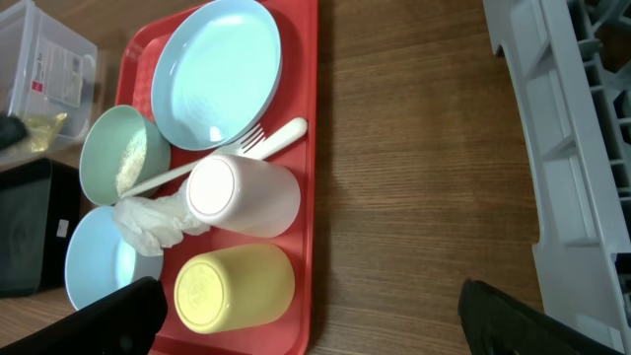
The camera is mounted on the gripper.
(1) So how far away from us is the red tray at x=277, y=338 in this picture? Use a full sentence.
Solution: The red tray has a depth from the camera of 292 mm.
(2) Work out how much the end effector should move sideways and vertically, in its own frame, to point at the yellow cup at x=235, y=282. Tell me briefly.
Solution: Shift 57 mm left and 95 mm down.
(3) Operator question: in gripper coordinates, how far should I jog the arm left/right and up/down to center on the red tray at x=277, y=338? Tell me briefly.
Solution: It's 33 mm left and 185 mm down.
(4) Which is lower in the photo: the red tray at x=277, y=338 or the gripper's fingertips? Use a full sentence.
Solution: The red tray at x=277, y=338 is lower in the photo.
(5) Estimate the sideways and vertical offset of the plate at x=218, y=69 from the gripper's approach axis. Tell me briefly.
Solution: You'd move 115 mm left and 29 mm up.
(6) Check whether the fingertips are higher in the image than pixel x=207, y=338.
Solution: Yes.
